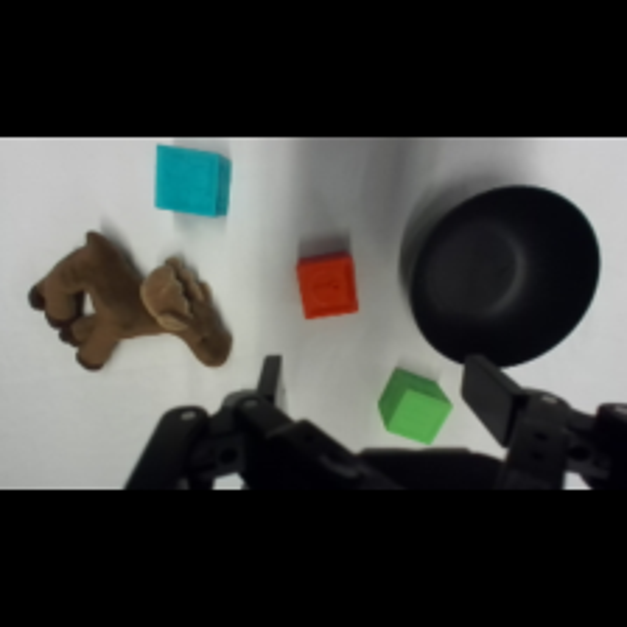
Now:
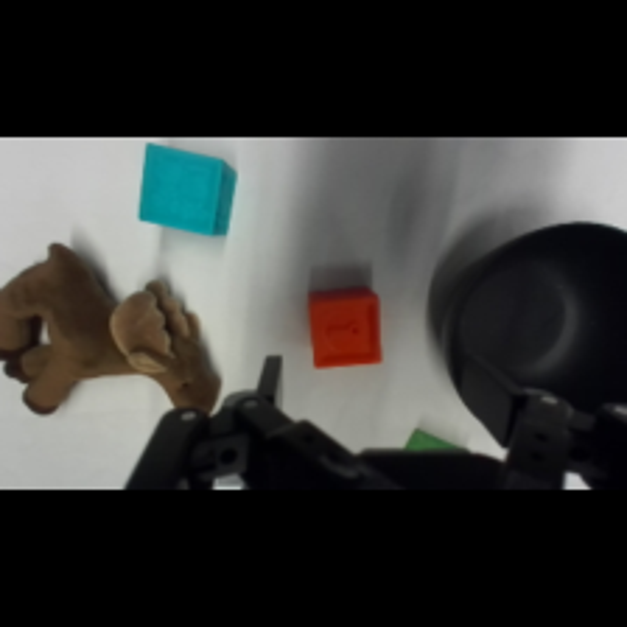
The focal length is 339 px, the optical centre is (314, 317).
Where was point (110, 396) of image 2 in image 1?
[144, 353]
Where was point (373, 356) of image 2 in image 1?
[351, 307]
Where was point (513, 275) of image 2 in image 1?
[470, 233]
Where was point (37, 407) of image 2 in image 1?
[88, 364]
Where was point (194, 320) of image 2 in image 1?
[206, 288]
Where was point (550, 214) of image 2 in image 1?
[498, 177]
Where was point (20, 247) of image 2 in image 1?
[61, 236]
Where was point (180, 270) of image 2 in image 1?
[191, 246]
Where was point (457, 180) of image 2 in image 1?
[417, 154]
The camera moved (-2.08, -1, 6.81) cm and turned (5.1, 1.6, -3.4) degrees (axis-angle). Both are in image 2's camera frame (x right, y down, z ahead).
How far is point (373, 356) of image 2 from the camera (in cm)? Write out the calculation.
In image 1: (351, 307)
Lens distortion: small
Without the rotation = (351, 307) rotated by (-5.1, -1.6, 3.4) degrees = (341, 339)
Disparity in x = 341 - 373 = -32 px
Pixels from centre = 341 - 314 = 27 px
Depth = (focal length * move right - pixels from centre * move ahead) / disparity = (339 * (-2.08) - 27 * 6.81) / (-32) = (-705.12 - 183.87) / (-32) = -888.99 / (-32) = 27.8 cm
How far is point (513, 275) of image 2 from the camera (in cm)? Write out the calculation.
In image 1: (470, 233)
Lens distortion: small
Without the rotation = (470, 233) rotated by (-5.1, -1.6, 3.4) degrees = (460, 274)
Disparity in x = 460 - 513 = -53 px
Pixels from centre = 460 - 314 = 146 px
Depth = (focal length * move right - pixels from centre * move ahead) / disparity = (339 * (-2.08) - 146 * 6.81) / (-53) = (-705.12 - 994.26) / (-53) = -1699.38 / (-53) = 32.1 cm
